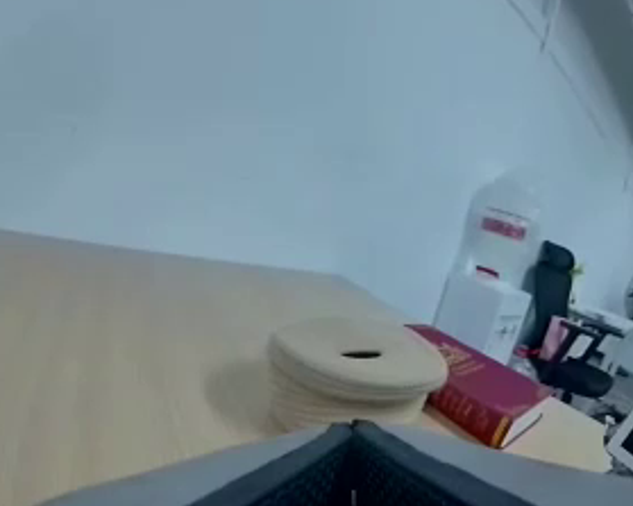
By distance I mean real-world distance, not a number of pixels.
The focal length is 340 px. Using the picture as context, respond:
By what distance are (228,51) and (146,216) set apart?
461 mm

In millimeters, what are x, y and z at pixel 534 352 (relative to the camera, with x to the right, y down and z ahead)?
(1278, 594, 1754)

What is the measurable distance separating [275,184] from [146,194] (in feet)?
1.130

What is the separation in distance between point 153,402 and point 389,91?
1.082 meters

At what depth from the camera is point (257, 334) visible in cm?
53.5

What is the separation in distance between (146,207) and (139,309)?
0.382 meters

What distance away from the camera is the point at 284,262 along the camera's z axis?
1032 millimetres

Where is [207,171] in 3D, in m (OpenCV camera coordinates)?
(-0.280, -0.209, 0.849)

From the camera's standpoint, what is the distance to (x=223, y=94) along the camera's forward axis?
81.1 cm

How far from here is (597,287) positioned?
2.869m

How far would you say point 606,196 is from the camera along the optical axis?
2.415 m

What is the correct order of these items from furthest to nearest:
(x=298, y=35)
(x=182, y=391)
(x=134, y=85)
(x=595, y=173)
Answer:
(x=595, y=173) > (x=298, y=35) > (x=134, y=85) > (x=182, y=391)

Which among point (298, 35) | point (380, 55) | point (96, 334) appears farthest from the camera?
point (380, 55)

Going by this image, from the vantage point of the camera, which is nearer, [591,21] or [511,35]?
[511,35]

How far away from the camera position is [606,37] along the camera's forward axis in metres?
1.841

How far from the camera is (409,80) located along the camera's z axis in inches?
42.46

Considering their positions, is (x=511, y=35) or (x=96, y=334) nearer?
(x=96, y=334)

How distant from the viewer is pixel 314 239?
106.6cm

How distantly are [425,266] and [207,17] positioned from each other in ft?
3.781

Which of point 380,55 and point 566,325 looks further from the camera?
point 566,325

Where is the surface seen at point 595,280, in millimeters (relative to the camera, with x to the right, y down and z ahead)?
(2742, 271, 2771)

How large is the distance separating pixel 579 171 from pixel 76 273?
2.721 meters

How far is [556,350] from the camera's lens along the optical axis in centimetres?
169.9
